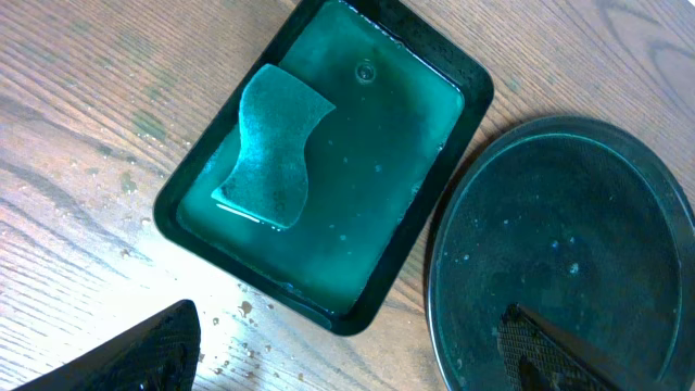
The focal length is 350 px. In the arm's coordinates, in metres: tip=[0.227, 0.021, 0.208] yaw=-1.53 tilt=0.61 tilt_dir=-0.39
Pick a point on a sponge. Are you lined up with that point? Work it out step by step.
Sponge: at (283, 109)
Spot straight below the gripper: (277, 258)
Gap right in the picture ≈ -0.001 m
Gap up in the picture ≈ 0.118 m
Picture right, in the arm's axes = (cos(yaw), sin(yaw)) = (cos(-1.53), sin(-1.53)) = (0.041, -0.999)
Picture up, in the arm's axes = (-sin(yaw), cos(yaw)) = (0.999, 0.041)
Move = gap right · picture right + gap up · picture up = -0.001 · (0.041, -0.999) + 0.118 · (0.999, 0.041) = (0.118, 0.006) m
New position = tip + move = (0.227, 0.021) + (0.118, 0.006) = (0.345, 0.027) m
Distance to move = √(0.118² + 0.006²) = 0.118 m
Lined up (within 0.02 m)? 0.118 ≥ 0.02, so no
